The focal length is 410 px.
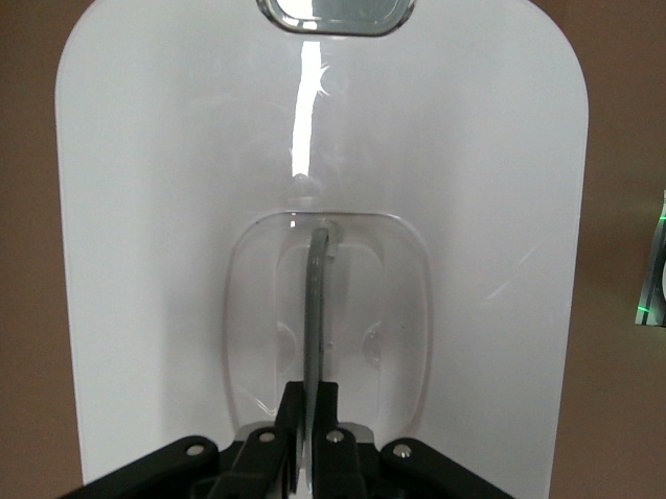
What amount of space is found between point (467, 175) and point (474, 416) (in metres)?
0.121

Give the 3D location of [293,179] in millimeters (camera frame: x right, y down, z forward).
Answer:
(-18, -32, 184)

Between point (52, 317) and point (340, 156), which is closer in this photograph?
point (340, 156)

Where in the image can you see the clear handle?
[317, 302]

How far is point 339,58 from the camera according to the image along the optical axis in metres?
0.177

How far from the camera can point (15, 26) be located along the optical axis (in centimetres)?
36.6

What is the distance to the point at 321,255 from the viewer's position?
0.589ft

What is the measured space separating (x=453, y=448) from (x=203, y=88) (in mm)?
212

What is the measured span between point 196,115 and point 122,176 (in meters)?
0.041

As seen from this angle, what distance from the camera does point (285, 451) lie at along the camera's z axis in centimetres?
11.3

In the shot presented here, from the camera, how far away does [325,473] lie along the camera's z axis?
0.309ft

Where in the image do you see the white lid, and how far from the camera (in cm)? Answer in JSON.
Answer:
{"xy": [155, 261], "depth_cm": 18.3}

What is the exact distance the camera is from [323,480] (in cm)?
9.0

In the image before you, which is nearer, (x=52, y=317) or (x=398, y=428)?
(x=398, y=428)

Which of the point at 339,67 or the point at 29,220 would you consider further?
the point at 29,220

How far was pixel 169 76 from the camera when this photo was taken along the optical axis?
17.1cm

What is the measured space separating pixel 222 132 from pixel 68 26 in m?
0.315

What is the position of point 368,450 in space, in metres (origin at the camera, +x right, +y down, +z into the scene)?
(0.010, 0.059, 0.117)

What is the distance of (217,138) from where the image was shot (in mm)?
181
